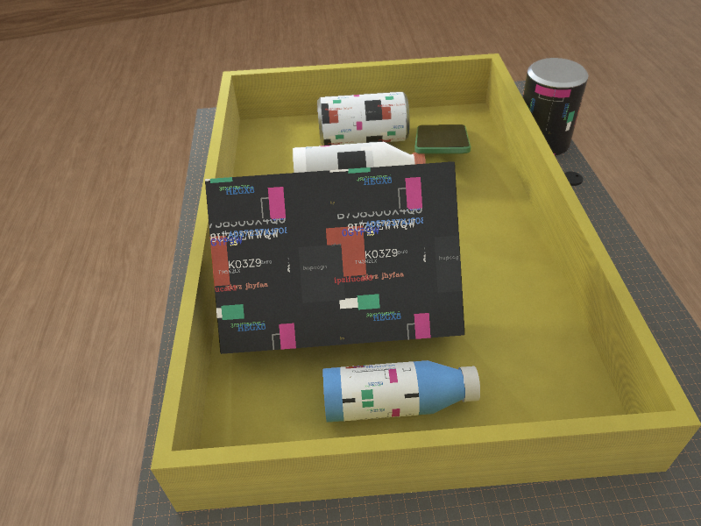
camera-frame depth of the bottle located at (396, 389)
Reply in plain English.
I'd estimate 490 mm.
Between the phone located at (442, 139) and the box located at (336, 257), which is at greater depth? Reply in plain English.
The farther one is the phone.
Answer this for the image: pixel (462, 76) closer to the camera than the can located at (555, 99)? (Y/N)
N.
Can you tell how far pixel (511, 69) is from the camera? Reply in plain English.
2655 mm or so.
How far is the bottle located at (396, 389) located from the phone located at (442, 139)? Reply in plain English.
About 378 mm, straight-line.
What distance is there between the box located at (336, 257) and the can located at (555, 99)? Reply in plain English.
It comes to 390 mm.
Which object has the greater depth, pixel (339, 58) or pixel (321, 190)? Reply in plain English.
I think pixel (339, 58).
